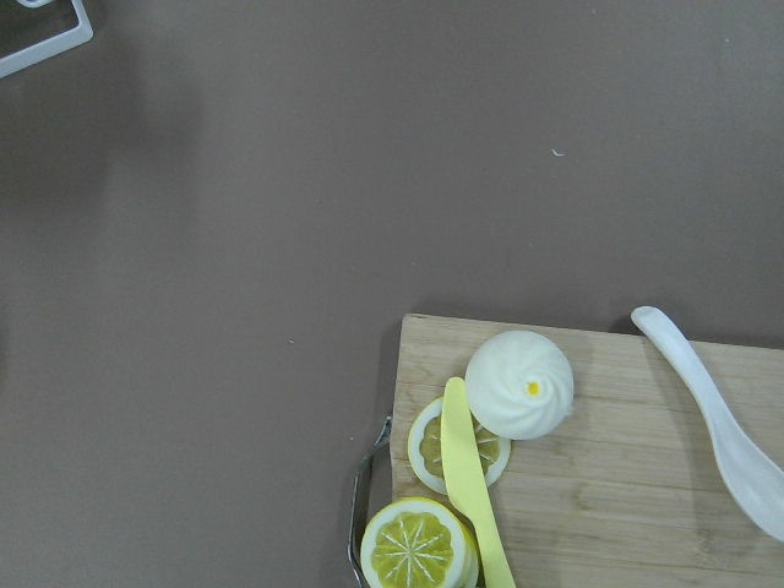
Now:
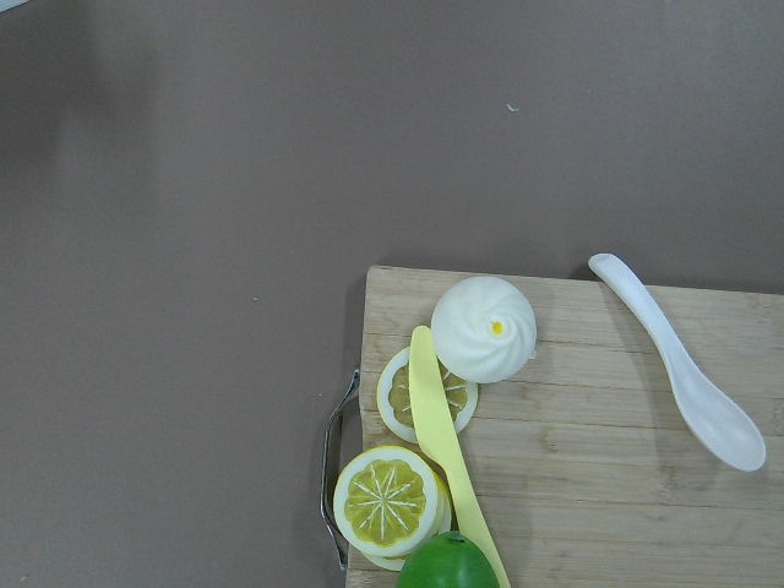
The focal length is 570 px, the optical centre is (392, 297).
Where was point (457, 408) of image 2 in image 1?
[489, 461]
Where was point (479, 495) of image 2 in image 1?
[507, 549]
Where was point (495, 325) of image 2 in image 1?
[531, 385]
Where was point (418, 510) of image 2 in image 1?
[445, 563]
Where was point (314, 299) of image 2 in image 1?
[349, 342]
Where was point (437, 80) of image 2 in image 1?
[481, 122]
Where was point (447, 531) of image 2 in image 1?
[474, 584]
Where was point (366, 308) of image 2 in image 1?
[401, 355]
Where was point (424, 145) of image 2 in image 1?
[465, 188]
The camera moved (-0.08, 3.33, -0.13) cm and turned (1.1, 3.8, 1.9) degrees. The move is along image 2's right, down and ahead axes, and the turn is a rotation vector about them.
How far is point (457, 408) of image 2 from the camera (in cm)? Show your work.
Same point in image 1: (489, 461)
Lens distortion: small
Corrected for the turn = (489, 461) rotated by (-1.1, -3.8, -1.9) degrees = (456, 469)
Shift in y = 469 - 408 = 61 px
Pixels from centre = 469 - 297 = 172 px
Depth = (focal length × move down - pixels from centre × move ahead) / shift = (570 × 3.33 - 172 × (-0.13)) / 61 = (1898.1 - (-22.36)) / 61 = 1920.46 / 61 = 31.5 cm
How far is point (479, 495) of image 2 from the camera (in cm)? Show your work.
Same point in image 1: (507, 549)
Lens distortion: small
Corrected for the turn = (507, 549) rotated by (-1.1, -3.8, -1.9) degrees = (477, 556)
Shift in y = 556 - 495 = 61 px
Pixels from centre = 556 - 297 = 259 px
Depth = (focal length × move down - pixels from centre × move ahead) / shift = (570 × 3.33 - 259 × (-0.13)) / 61 = (1898.1 - (-33.67)) / 61 = 1931.77 / 61 = 31.7 cm
